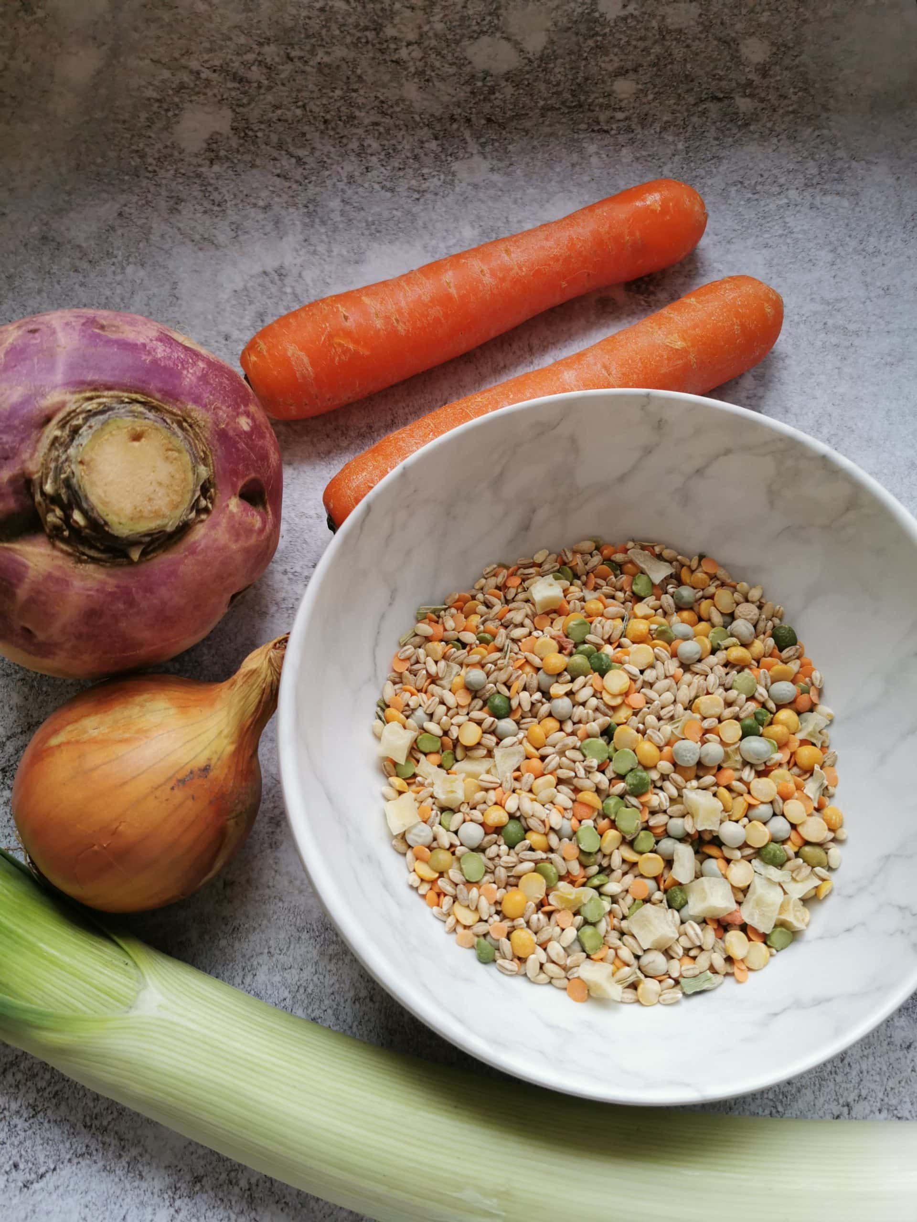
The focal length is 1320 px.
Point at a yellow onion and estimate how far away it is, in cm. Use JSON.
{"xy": [147, 784], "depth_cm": 36.2}
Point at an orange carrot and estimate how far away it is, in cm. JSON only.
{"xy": [465, 300], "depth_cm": 42.1}
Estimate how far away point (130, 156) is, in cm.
42.6
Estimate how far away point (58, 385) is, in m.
0.345
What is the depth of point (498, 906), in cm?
37.1
